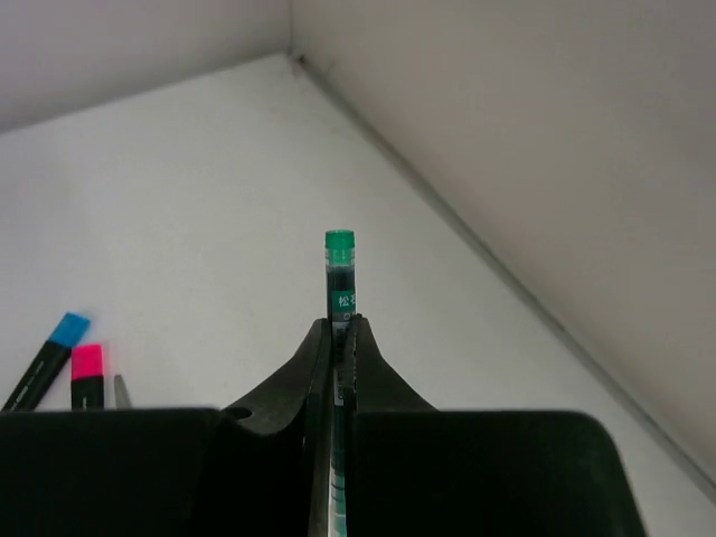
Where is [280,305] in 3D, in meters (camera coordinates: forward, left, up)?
(0.480, 0.087, -0.037)

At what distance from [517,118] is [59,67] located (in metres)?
0.582

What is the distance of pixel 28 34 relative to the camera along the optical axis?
0.532 metres

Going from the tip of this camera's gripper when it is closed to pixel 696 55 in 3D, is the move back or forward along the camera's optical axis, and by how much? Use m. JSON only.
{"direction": "forward", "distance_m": 0.154}

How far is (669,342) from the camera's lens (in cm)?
41.9

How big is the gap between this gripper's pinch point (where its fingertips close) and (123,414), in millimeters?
116

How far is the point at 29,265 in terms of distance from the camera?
466mm

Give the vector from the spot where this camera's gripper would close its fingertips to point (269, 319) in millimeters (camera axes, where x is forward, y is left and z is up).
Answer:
(321, 92, -32)

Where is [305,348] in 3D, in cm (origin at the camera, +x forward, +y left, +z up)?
(11.4, 1.4, -2.0)

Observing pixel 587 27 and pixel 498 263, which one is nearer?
pixel 587 27

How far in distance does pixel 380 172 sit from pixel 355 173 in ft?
0.118

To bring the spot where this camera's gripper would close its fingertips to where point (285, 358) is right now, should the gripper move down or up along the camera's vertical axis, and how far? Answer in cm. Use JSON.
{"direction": "down", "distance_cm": 6.9}

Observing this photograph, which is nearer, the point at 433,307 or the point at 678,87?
the point at 678,87

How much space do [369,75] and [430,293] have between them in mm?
323

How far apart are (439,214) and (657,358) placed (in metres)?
0.291

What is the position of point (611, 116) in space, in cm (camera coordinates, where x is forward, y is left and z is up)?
(36.8, -21.1, 13.0)

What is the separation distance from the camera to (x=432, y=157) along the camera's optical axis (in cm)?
58.3

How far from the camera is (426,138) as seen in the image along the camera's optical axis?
22.66 inches

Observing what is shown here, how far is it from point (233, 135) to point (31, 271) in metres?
0.290

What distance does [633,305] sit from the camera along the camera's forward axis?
433mm

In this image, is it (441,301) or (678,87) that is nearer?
(678,87)

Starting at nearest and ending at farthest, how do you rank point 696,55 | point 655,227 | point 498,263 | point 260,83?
point 696,55 < point 655,227 < point 498,263 < point 260,83

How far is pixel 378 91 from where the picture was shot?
0.614 meters

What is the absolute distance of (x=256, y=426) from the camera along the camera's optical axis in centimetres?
6.4

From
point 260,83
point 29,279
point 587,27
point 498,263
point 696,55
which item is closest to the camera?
point 696,55

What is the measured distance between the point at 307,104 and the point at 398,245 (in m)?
0.275

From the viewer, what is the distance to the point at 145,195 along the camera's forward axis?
1.750 feet
